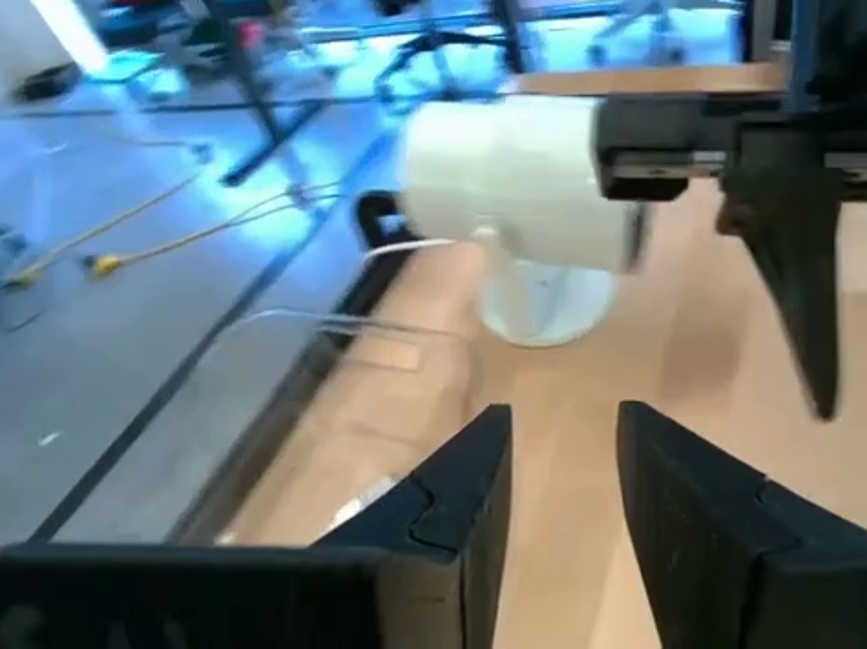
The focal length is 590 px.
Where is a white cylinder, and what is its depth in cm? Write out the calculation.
Pixel: (497, 157)
Edge pixels: (518, 256), (527, 98)
Apparent size = √((527 − 518)² + (256 − 98)²) = 158 px
Actual size ≈ 9.6 cm
Depth = focal length × actual size / apparent size = 590 × 9.6 / 158 = 35.8 cm
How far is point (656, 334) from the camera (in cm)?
42.3
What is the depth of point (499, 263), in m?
0.374
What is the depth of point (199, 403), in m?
1.705
